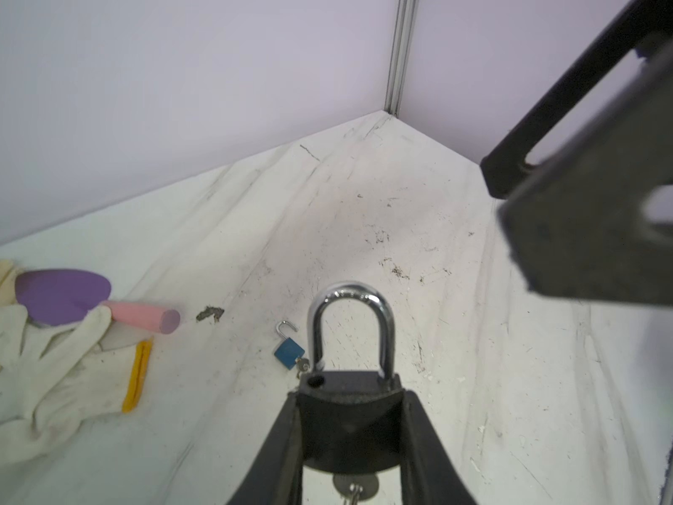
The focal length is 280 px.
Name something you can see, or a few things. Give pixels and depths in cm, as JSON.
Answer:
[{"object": "black padlock", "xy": [349, 414], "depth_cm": 8.5}]

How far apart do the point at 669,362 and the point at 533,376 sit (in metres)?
0.187

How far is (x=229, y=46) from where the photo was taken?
47.3 centimetres

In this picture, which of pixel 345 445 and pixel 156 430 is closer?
pixel 345 445

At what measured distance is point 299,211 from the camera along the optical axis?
48.7cm

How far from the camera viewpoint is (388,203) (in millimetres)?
508

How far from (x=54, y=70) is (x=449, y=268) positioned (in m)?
0.578

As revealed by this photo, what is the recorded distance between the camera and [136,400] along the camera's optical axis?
0.978 ft

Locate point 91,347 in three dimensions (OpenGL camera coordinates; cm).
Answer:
(-26.0, -9.4, -32.1)

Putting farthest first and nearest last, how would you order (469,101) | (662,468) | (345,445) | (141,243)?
(469,101)
(141,243)
(662,468)
(345,445)

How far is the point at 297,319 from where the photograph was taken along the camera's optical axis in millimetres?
361

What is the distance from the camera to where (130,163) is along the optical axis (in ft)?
1.589

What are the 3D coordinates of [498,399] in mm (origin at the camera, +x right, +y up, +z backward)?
(179, -150, -303)

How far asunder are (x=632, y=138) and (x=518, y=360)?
1.237 feet

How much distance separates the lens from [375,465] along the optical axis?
0.088 m

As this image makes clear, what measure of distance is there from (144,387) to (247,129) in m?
0.447

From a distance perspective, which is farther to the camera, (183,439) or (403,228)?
(403,228)

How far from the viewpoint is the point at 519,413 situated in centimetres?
29.4
